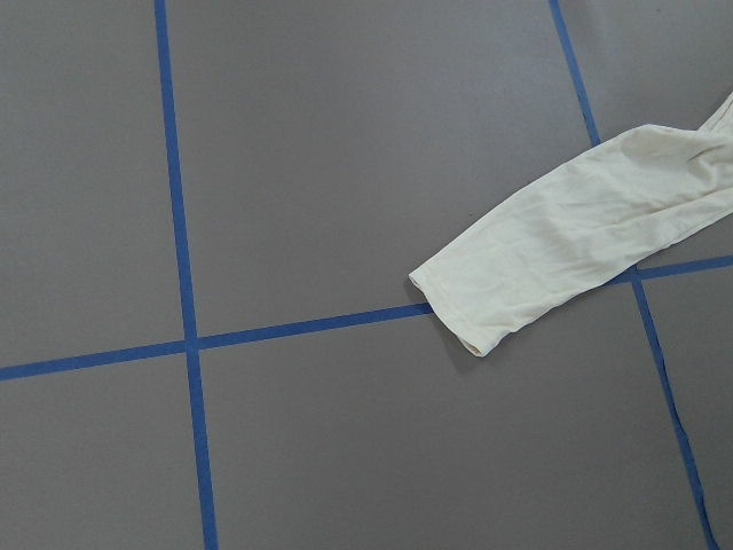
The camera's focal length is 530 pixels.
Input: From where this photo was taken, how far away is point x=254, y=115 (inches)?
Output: Roughly 19.2 in from the viewpoint.
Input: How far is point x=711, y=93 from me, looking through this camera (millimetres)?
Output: Its depth is about 555 mm.
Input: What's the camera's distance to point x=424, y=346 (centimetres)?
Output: The camera is 45.4 cm from point x=424, y=346.
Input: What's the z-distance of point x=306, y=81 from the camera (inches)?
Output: Roughly 19.7 in.
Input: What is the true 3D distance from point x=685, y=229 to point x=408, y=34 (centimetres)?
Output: Just about 32.8 cm.
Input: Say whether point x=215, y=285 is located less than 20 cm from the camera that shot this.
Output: nope
